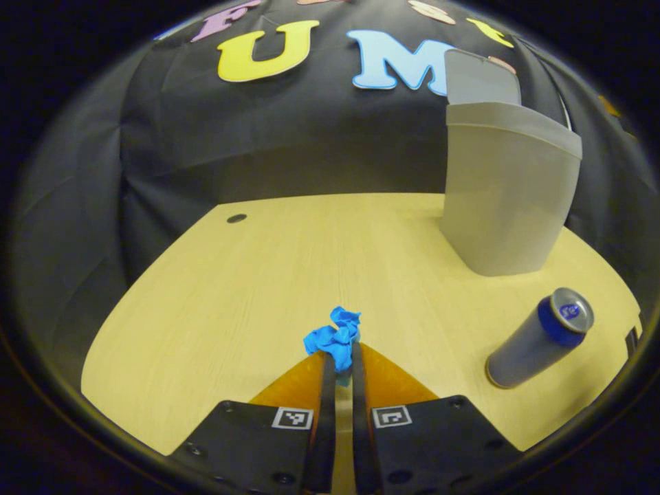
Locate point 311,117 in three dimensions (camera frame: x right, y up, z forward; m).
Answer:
(-0.054, 0.406, 0.506)

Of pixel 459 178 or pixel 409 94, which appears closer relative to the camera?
pixel 459 178

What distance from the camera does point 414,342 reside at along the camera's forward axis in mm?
204

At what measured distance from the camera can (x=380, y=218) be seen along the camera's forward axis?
1.584 feet

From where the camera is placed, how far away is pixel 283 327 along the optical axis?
237 millimetres

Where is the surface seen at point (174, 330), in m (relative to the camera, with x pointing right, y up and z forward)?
(-0.212, -0.125, 0.225)

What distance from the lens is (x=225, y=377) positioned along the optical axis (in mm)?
173

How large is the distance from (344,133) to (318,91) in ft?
0.54

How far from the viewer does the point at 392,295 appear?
0.894ft

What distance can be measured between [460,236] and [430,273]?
0.347 feet

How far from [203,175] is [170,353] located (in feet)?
1.98

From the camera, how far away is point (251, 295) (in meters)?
0.29

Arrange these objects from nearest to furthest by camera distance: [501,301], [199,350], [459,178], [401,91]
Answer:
1. [199,350]
2. [501,301]
3. [459,178]
4. [401,91]

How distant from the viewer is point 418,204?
553mm

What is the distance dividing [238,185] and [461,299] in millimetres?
658

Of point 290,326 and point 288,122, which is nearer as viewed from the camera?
point 290,326

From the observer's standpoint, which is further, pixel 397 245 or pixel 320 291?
pixel 397 245

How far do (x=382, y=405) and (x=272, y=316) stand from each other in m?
0.21

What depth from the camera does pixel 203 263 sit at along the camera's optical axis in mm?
363

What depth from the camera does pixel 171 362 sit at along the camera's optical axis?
0.584ft

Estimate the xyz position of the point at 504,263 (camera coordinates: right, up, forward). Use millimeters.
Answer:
(269, -27, 260)

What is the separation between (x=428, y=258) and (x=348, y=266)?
13.5 centimetres

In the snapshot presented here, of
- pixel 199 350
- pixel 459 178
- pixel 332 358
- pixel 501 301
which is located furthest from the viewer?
pixel 459 178
